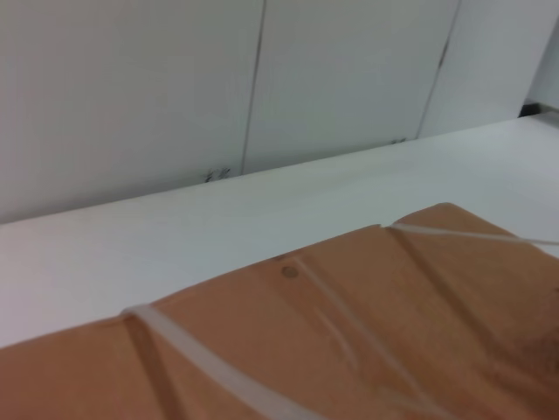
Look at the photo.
table (x, y): [175, 237]
the spot at pixel [240, 258] distance from viewpoint: 19.4 in
farther of the spot at pixel [389, 383] and the spot at pixel [493, 217]: The spot at pixel [493, 217]
wall panels position in the image: [132, 87]
